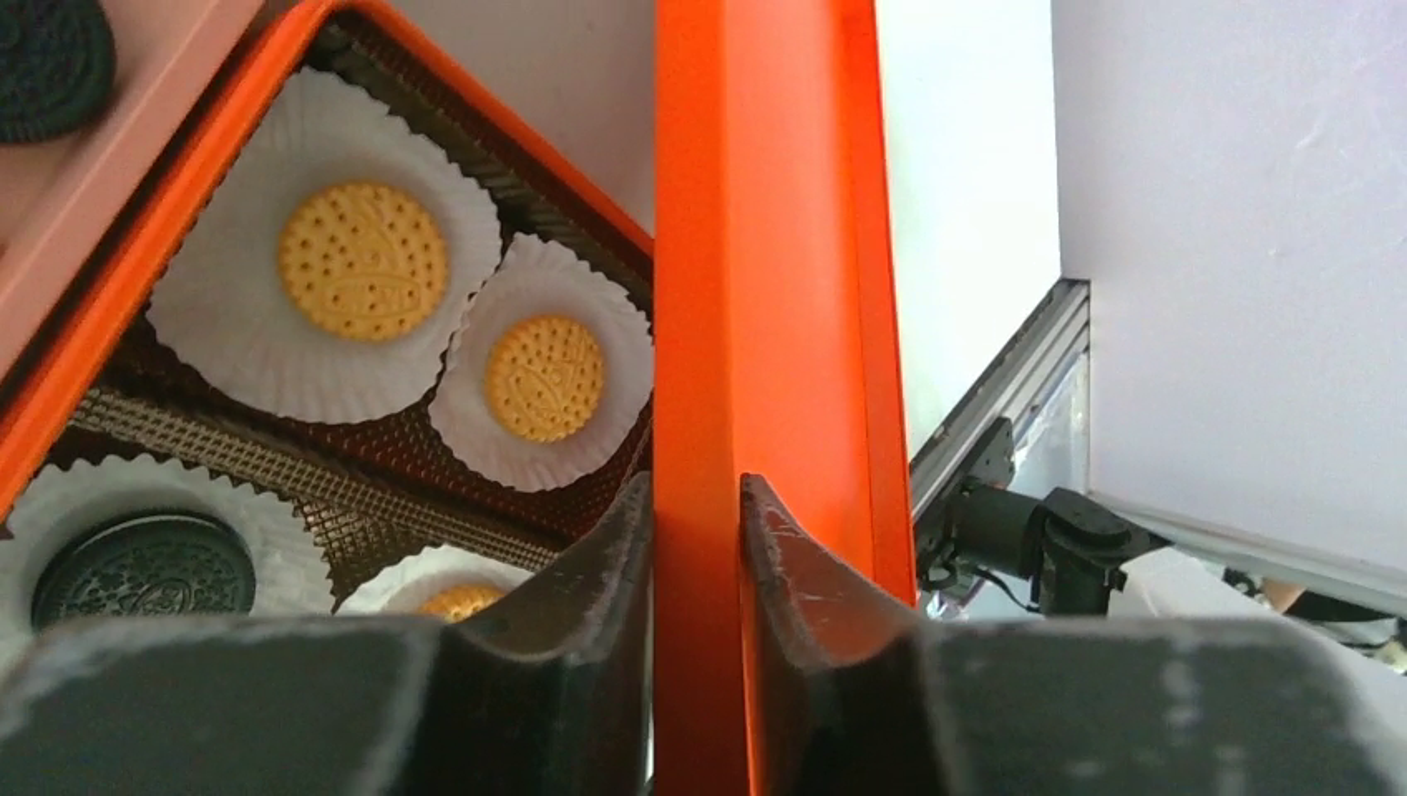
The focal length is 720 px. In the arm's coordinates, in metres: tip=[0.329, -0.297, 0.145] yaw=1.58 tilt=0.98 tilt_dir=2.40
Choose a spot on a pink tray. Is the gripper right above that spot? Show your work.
Pink tray: at (70, 178)
Where the gripper would land: (435, 399)
Gap right in the image ~ -0.082 m
Gap up in the image ~ 0.065 m
Image right, in the arm's axes = (cos(yaw), sin(yaw)) = (cos(1.58), sin(1.58)) = (-0.009, 1.000)
Image up, in the arm's axes = (-sin(yaw), cos(yaw)) = (-1.000, -0.009)
Move = gap right * image right + gap up * image up = -0.082 * (-0.009, 1.000) + 0.065 * (-1.000, -0.009) = (-0.064, -0.083) m
New position = tip + move = (0.329, -0.297) + (-0.064, -0.083) = (0.265, -0.380) m
Length of the move = sqrt((-0.064)**2 + (-0.083)**2) = 0.105 m
Lined up (within 0.02 m)? 0.105 >= 0.02, so no
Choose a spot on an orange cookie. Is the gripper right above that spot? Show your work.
Orange cookie: at (364, 252)
Where the gripper would land: (435, 399)
Gap right in the image ~ -0.018 m
Gap up in the image ~ 0.048 m
Image right, in the arm's axes = (cos(yaw), sin(yaw)) = (cos(1.58), sin(1.58)) = (-0.009, 1.000)
Image up, in the arm's axes = (-sin(yaw), cos(yaw)) = (-1.000, -0.009)
Move = gap right * image right + gap up * image up = -0.018 * (-0.009, 1.000) + 0.048 * (-1.000, -0.009) = (-0.048, -0.018) m
New position = tip + move = (0.329, -0.297) + (-0.048, -0.018) = (0.281, -0.315) m
Length of the move = sqrt((-0.048)**2 + (-0.018)**2) = 0.051 m
Lined up (within 0.02 m)? 0.051 >= 0.02, so no
